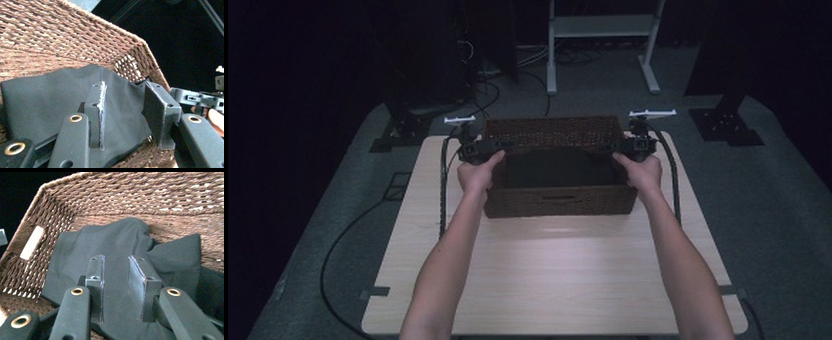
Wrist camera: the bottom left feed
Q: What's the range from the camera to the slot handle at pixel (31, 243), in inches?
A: 13.4
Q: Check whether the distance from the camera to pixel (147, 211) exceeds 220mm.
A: Yep
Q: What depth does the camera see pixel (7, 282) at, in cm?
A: 29.9
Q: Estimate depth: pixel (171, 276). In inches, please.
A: 5.4
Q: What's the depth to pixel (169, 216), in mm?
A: 266
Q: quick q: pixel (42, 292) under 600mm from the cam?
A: Yep
